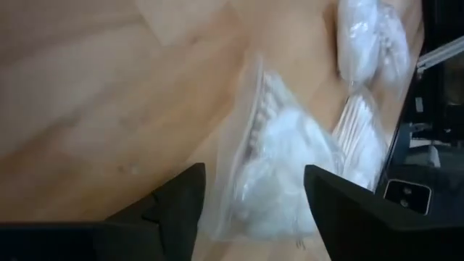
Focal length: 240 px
Prompt: In the gripper's own coordinates, how far up or down is the packet at column 286, row 174 from its approach axis?
Response: down: 0.9 centimetres

Prompt: How far must you still advance to be level with the packet at column 286, row 174?
Response: 1.5 centimetres

Prompt: Please report the left/right offset of the packet at column 286, row 174 from the gripper.
Response: right: 1.8 centimetres

